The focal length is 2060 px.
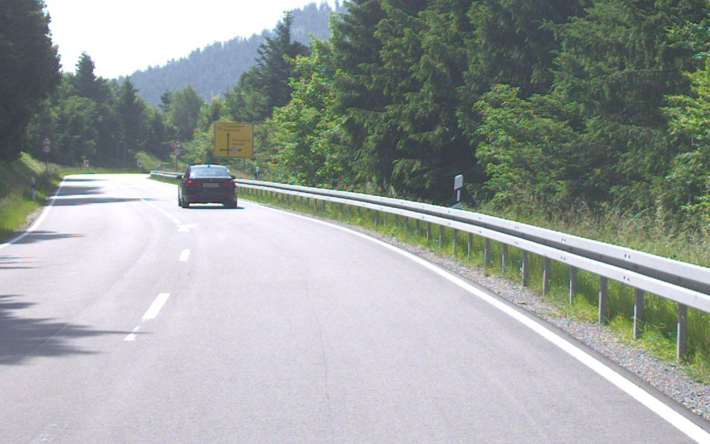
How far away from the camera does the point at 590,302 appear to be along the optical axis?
21565 mm

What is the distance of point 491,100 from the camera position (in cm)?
7227

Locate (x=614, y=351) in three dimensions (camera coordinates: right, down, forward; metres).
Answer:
(2.13, 1.05, 16.85)

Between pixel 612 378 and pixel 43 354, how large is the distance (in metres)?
4.70

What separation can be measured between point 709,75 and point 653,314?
21152mm

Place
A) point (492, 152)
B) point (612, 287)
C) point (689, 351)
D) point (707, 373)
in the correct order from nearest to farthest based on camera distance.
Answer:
point (707, 373) → point (689, 351) → point (612, 287) → point (492, 152)

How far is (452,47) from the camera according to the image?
2936 inches

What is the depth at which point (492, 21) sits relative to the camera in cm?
7368

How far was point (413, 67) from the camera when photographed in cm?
7966

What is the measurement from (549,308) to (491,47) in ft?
167

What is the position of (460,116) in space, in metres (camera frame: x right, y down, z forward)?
(3.84, -3.83, 75.02)

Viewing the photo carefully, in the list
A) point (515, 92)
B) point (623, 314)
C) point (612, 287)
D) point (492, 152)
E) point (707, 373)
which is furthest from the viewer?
point (492, 152)

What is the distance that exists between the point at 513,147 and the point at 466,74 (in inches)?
347

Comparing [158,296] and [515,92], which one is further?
[515,92]

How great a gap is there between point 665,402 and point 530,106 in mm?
57130

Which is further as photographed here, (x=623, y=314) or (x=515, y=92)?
(x=515, y=92)

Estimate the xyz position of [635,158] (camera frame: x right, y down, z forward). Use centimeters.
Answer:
(665, -149, 4862)

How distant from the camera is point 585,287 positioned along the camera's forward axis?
22293mm

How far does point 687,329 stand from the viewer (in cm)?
1664

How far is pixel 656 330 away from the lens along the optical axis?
58.1 feet

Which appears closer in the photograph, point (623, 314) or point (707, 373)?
point (707, 373)

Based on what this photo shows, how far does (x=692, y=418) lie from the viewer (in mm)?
12259

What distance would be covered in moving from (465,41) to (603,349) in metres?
59.5
